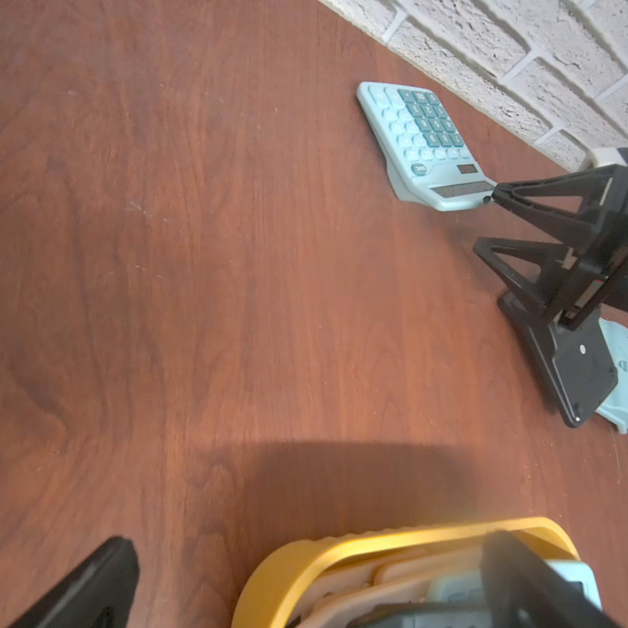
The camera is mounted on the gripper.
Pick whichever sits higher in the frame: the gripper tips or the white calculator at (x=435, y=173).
the white calculator at (x=435, y=173)
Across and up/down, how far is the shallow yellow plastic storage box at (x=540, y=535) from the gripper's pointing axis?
right: 151 millimeters / down: 130 millimeters
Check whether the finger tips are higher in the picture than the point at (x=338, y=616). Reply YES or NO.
YES
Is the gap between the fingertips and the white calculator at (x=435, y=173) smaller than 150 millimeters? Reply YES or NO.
NO
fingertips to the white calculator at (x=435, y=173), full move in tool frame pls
right: 116 millimeters / up: 61 millimeters / forward: 312 millimeters
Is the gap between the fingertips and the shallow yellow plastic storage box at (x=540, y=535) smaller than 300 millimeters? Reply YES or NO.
YES
